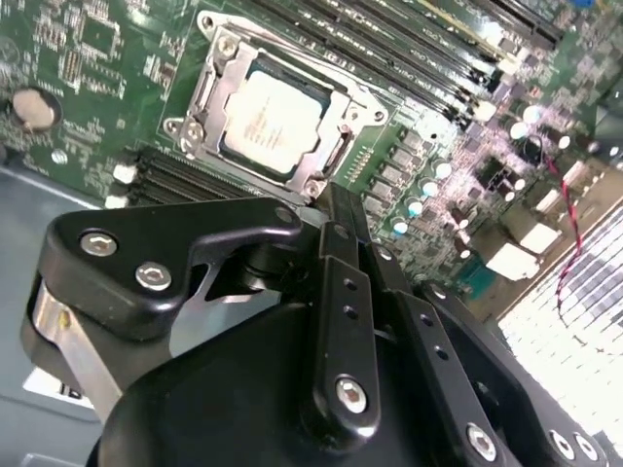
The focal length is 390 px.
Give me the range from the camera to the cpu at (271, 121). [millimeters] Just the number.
194

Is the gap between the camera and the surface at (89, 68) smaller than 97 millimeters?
No.

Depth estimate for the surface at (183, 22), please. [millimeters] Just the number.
179

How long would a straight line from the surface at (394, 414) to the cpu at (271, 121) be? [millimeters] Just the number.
157

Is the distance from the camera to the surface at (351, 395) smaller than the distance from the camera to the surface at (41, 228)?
Yes.

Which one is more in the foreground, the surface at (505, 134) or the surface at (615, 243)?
surface at (505, 134)

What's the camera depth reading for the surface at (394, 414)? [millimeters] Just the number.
71

